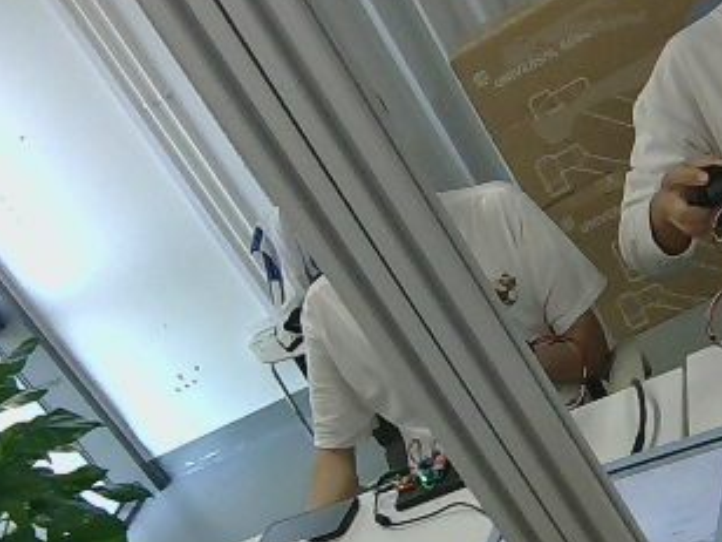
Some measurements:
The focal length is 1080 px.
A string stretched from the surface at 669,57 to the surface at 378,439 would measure 0.7 metres.
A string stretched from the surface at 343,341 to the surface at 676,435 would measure 0.7 metres.
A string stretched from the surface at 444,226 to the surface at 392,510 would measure 0.9 metres.
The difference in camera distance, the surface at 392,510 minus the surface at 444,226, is 0.8 metres.
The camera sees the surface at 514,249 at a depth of 1.6 metres.
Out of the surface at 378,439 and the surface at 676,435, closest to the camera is the surface at 676,435.
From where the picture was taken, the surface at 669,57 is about 1.5 metres away.
